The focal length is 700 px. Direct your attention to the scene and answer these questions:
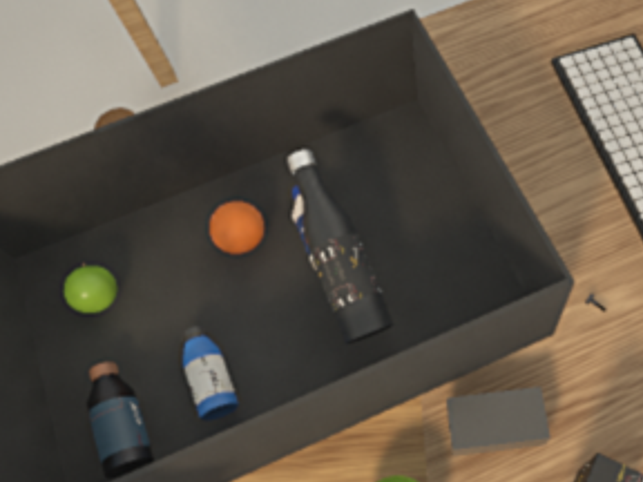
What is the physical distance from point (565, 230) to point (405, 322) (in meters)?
0.24

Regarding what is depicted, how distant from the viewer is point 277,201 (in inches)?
38.20

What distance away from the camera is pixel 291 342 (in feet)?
2.88

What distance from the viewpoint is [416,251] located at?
90.2 cm

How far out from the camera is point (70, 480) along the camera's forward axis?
33.53 inches

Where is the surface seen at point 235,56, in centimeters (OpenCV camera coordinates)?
(-26.9, -59.4, 236.1)

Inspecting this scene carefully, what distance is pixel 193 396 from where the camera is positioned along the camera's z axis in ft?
2.85

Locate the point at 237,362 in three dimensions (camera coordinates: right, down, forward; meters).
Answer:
(-0.100, 0.149, 0.879)

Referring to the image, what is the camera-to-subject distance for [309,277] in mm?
912

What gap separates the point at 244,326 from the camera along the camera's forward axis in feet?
2.95

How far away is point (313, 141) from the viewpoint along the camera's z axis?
3.293ft

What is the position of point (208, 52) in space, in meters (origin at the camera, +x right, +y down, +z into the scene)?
(-0.357, -0.612, 2.387)

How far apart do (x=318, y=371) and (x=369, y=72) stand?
390mm

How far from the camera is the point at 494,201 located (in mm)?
825
